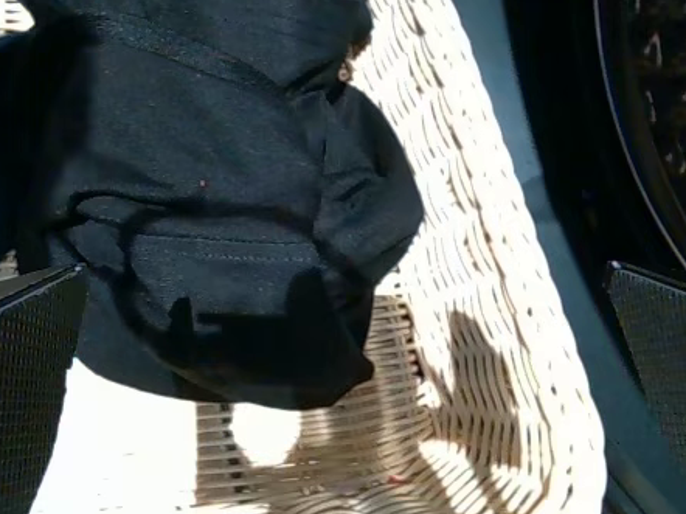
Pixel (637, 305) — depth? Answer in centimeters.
It's 10.1 cm away.
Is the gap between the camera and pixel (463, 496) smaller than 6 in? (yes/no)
No
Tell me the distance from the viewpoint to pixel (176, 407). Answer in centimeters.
Depth: 24.3 cm.
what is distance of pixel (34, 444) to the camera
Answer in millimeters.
Pixel (34, 444) sits about 87 mm away.
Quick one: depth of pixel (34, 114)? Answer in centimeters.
It's 20.8 cm away.
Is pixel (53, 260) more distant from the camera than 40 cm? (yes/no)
No
